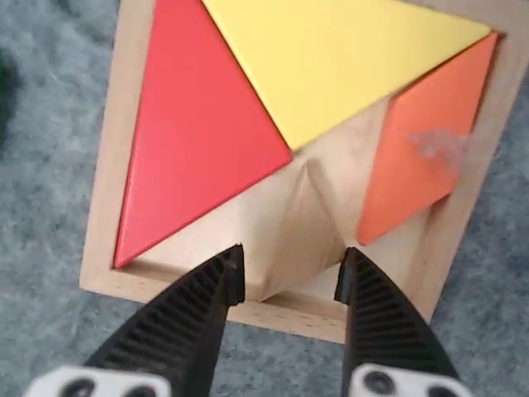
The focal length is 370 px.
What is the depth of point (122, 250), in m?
0.125
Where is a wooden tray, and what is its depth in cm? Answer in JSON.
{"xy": [102, 207], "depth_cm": 12.2}
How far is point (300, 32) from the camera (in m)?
0.111
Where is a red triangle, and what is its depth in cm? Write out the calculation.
Position in the image: (198, 141)
Endpoints: (135, 129), (291, 155)
Size in pixels = sqrt((291 - 135)**2 + (155 - 129)**2) = 158 px
Actual size ~ 4.9 cm
Depth = focal length * actual size / size in pixels = 370 * 4.9 / 158 = 11.5 cm
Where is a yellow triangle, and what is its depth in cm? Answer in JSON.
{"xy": [331, 59], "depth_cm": 11.2}
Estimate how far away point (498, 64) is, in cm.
11.4
